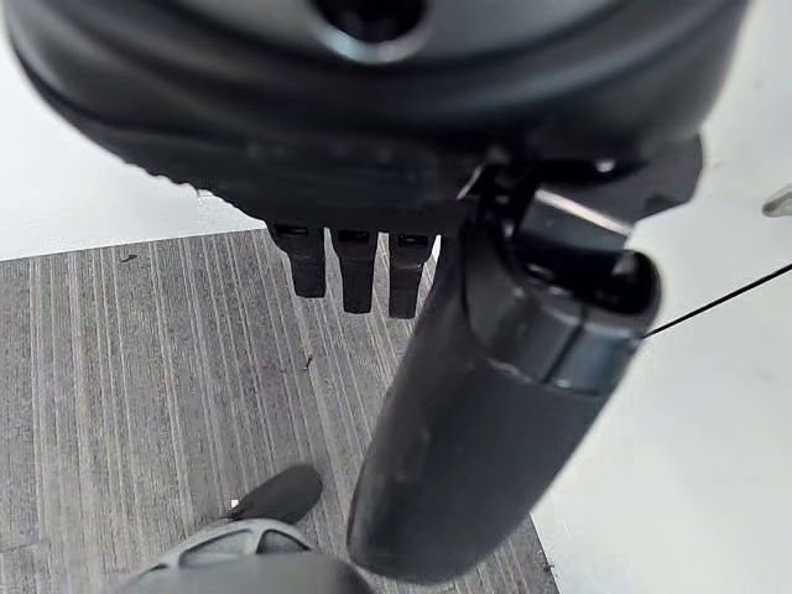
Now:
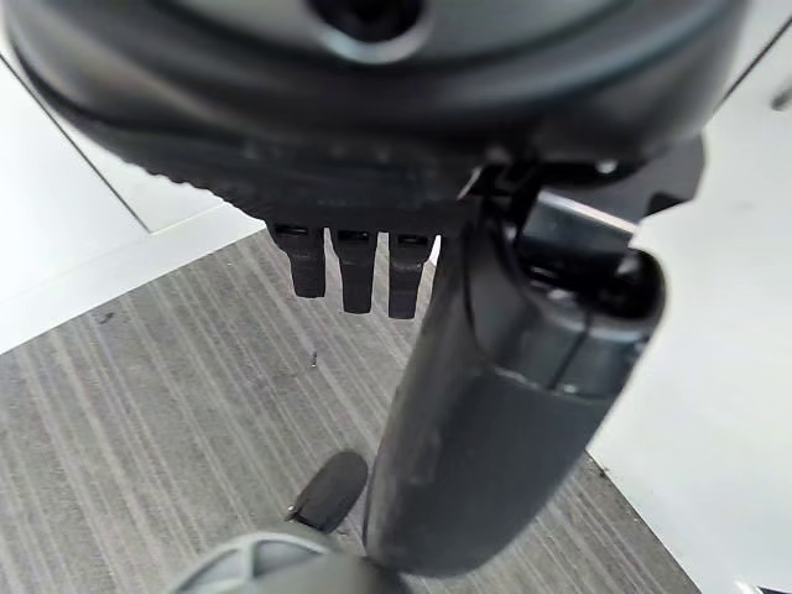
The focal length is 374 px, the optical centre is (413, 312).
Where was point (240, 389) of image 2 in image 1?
[227, 367]
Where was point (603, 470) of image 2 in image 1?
[549, 566]
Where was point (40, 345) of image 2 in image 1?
[57, 262]
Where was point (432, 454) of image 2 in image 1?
on the gripper
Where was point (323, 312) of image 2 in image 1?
[332, 319]
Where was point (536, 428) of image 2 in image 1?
on the gripper
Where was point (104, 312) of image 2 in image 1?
[128, 251]
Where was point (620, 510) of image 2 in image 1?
out of view
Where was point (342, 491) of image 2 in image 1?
[288, 503]
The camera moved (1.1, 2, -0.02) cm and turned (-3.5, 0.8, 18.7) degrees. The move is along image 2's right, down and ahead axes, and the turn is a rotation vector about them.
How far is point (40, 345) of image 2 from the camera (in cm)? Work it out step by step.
In image 1: (57, 262)
Lens distortion: small
Without the rotation = (57, 262) rotated by (3.5, -0.8, -18.7) degrees = (46, 358)
Disparity in y = 358 - 345 = 13 px
Pixels from centre = 358 - 312 = 46 px
Depth = (focal length * move down - pixels from centre * move ahead) / disparity = (374 * 2 - 46 * (-0.02)) / 13 = (748 - (-0.92)) / 13 = 748.92 / 13 = 57.6 cm
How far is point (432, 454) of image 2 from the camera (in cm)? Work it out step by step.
In image 1: it moves with the camera, so can't triangulate
Estimated depth: about 6.7 cm
